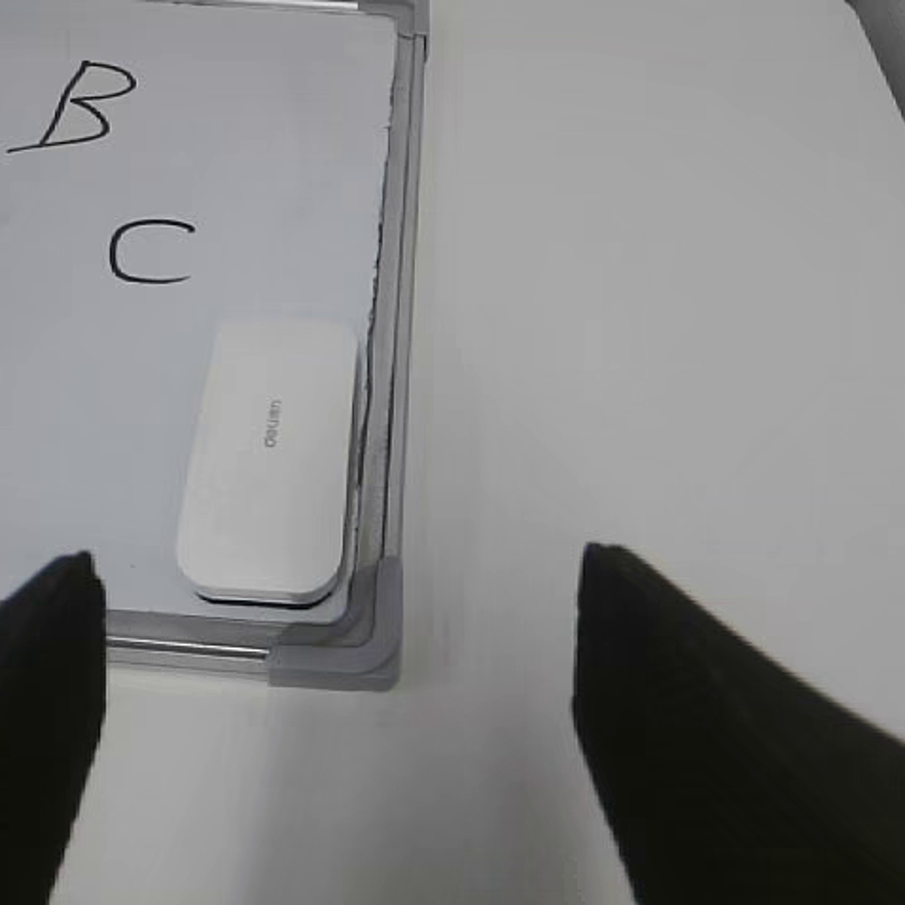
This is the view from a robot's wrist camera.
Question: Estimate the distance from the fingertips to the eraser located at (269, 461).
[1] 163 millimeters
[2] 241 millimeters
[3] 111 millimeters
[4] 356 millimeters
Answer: 2

